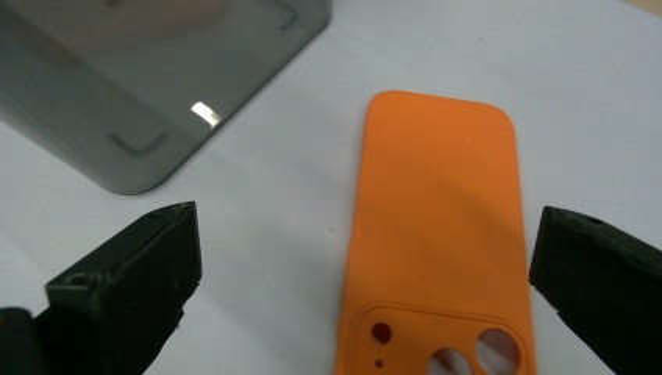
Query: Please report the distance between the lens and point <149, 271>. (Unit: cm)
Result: ~6.5 centimetres
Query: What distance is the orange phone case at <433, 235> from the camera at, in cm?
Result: ~14.7 centimetres
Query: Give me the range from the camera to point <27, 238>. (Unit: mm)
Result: ~146 millimetres
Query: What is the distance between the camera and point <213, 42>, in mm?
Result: ~192 millimetres
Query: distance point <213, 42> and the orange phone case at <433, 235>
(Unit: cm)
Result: ~15.8 centimetres
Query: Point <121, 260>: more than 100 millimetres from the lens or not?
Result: No
